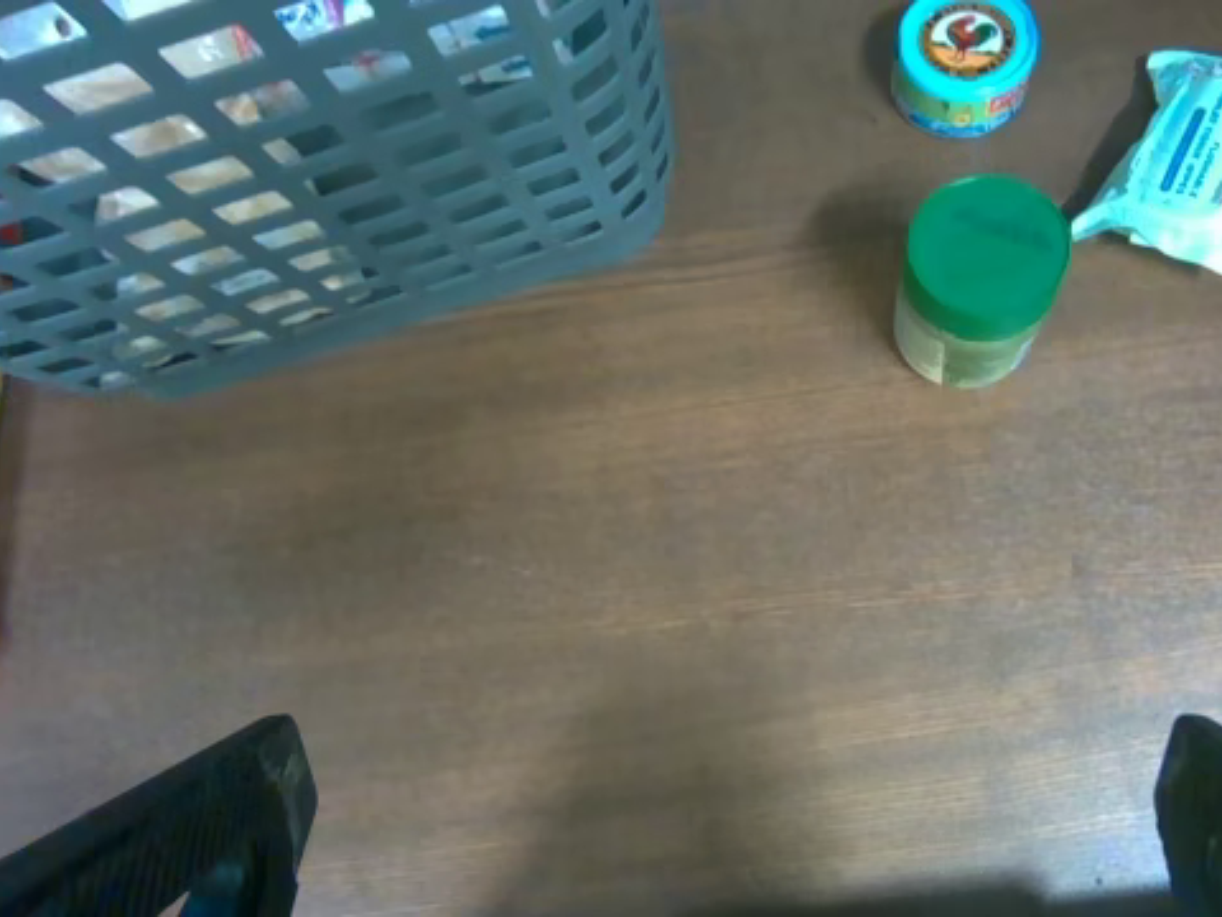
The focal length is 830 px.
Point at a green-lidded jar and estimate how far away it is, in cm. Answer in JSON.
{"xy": [986, 253], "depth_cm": 33.6}
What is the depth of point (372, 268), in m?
0.40
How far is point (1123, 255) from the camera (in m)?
0.42
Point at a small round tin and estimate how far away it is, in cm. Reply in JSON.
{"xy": [968, 42], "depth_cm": 42.7}
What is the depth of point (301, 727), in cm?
39.8
